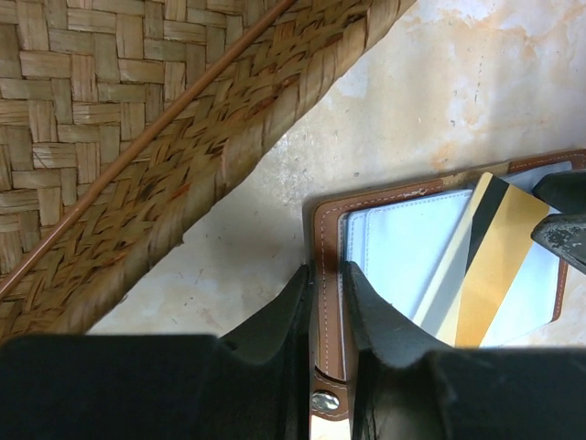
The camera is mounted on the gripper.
1. How far is the point at <113, 379> from where the picture was taken?
(1) 0.048 meters
(2) 0.016 meters
(3) 0.033 meters
(4) 0.023 meters
3
2. Distance from camera to the point at <155, 242>: does it exceed 0.04 meters?
(1) Yes
(2) No
1
3. What's the camera's distance to the point at <139, 65>?
(1) 0.153 meters
(2) 0.107 meters
2
4. What depth would a depth sensor at the camera report for the point at <315, 134>?
(1) 0.135 meters
(2) 0.326 meters
(3) 0.087 meters
(4) 0.210 meters
1
